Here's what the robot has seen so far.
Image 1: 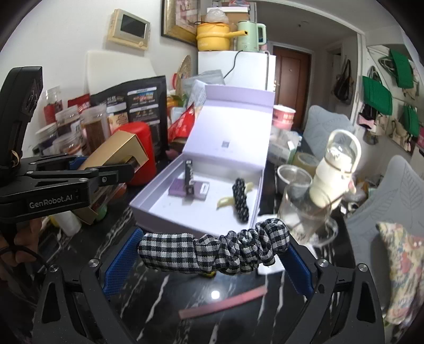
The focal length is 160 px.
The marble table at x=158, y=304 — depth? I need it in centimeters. 18.4 centimeters
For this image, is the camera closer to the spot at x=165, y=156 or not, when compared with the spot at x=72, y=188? no
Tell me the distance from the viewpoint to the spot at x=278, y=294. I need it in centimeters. 19.4 centimeters
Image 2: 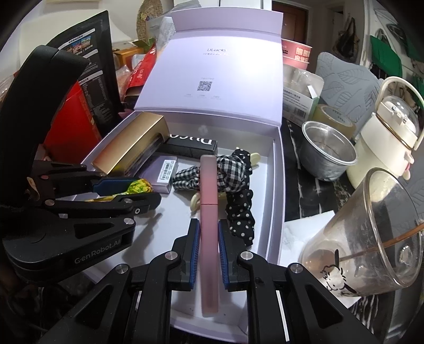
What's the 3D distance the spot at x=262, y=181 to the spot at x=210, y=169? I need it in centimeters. 9.5 centimeters
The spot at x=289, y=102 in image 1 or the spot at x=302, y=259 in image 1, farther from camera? the spot at x=289, y=102 in image 1
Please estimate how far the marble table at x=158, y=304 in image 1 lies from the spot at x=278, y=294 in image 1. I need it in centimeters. 18.6 centimeters
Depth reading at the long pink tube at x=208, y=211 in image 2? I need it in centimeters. 12.3 centimeters
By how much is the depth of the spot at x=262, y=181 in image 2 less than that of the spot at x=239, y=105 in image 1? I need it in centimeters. 27.1 centimeters
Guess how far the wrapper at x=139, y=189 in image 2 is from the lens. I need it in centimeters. 15.1 centimeters
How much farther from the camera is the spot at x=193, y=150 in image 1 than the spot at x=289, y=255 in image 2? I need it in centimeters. 29.7 centimeters
